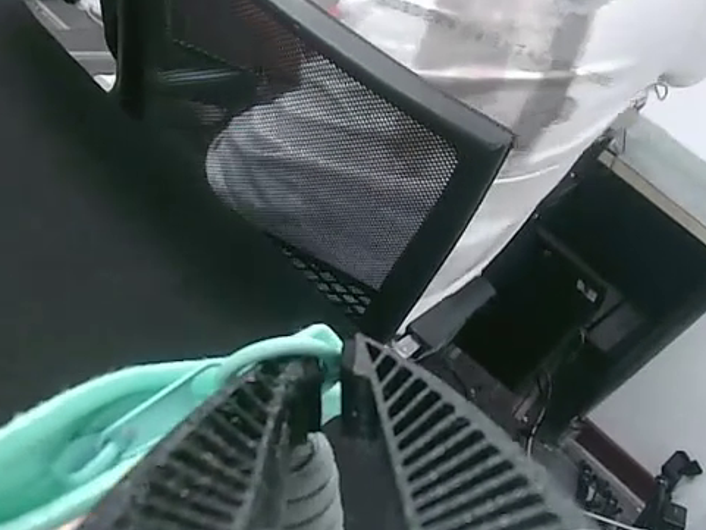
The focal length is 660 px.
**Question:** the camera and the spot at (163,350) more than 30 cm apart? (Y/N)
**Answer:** Y

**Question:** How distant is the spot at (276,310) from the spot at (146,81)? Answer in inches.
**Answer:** 11.3 in

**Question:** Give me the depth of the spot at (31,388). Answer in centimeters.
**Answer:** 36.6 cm

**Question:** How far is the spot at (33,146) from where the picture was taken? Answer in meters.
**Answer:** 0.518 m

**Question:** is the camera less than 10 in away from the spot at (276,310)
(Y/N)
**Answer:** N

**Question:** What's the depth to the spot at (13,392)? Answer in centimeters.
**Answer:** 36.0 cm

